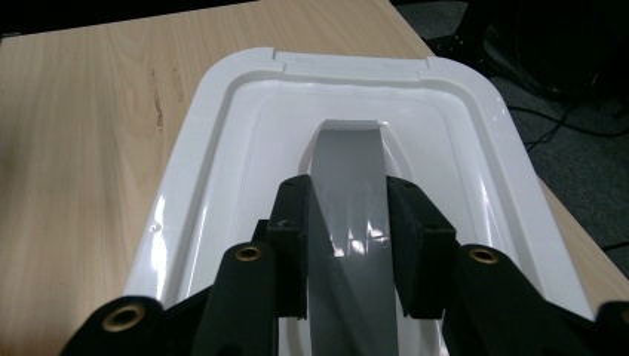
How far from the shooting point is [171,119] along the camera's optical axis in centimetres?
33.6

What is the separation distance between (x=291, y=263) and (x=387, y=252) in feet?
0.092

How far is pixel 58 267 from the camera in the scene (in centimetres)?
25.0

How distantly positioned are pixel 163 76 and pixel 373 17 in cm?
29.4

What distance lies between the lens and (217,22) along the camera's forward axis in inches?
16.95

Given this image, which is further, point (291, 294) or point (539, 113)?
point (539, 113)

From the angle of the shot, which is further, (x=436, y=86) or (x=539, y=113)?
(x=539, y=113)

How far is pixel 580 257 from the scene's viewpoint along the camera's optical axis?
0.273 m

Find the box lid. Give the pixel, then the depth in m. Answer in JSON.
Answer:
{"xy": [224, 141], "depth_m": 0.163}

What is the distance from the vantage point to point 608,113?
1.346 meters

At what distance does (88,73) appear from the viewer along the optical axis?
36.9 cm

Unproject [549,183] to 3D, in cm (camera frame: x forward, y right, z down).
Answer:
(113.4, 83.4, 1.9)

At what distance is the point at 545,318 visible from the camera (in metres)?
0.052

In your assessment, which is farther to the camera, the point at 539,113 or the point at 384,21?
the point at 539,113

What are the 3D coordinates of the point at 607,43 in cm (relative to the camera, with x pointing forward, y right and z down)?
(115.1, 105.0, -48.1)

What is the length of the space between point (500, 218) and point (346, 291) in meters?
0.103

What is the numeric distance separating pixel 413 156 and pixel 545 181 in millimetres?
1234

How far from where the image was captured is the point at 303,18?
44.6cm
